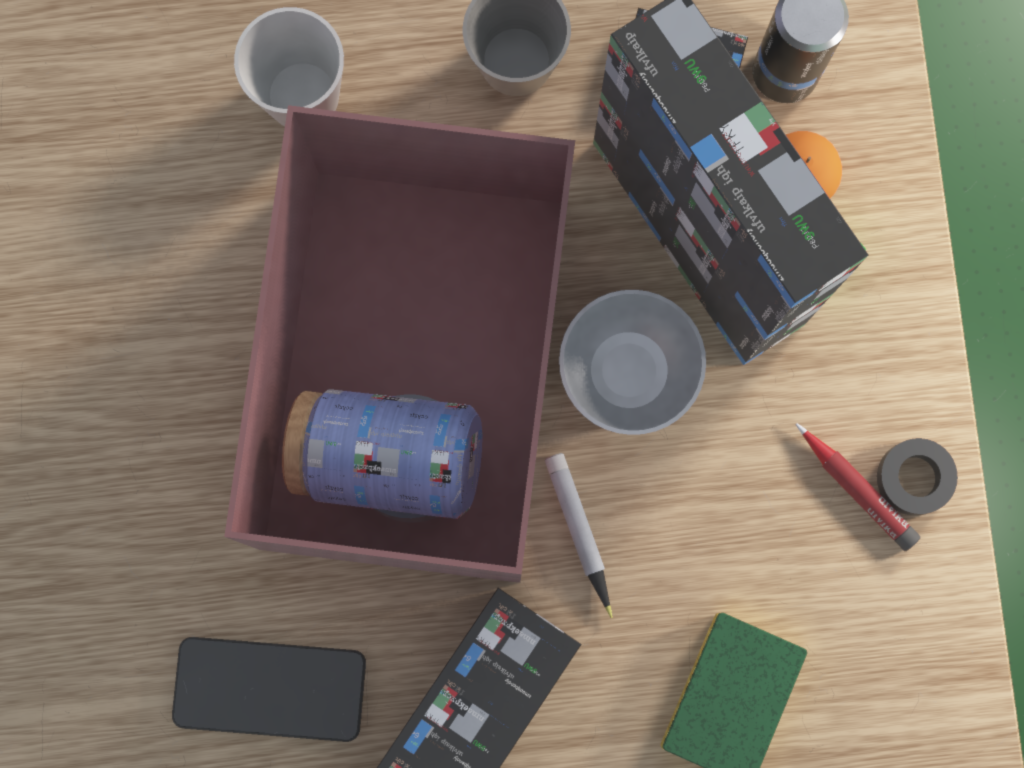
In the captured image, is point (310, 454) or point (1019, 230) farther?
point (1019, 230)

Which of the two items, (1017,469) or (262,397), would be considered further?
(1017,469)

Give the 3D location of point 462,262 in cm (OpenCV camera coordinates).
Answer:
(-3.8, -9.4, 141.4)

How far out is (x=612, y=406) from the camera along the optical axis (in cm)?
139.5

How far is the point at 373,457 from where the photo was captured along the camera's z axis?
4.132 feet

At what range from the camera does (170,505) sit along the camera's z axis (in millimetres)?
1391

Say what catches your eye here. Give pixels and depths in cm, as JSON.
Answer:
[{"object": "cup", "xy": [290, 62], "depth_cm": 143.0}, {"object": "sponge", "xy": [733, 696], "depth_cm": 134.4}]

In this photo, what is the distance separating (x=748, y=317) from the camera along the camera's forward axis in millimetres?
1292

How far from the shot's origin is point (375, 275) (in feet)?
4.635

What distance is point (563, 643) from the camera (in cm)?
130.7

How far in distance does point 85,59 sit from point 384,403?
400 mm

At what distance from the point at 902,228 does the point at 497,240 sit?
1.036 ft

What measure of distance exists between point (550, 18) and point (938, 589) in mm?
526

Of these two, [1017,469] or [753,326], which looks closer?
[753,326]

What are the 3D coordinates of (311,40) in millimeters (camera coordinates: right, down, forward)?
(-153, -262, 1393)

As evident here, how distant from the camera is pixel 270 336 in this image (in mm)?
1283

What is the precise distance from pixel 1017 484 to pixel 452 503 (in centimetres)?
99.5

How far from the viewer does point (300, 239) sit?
4.497 ft
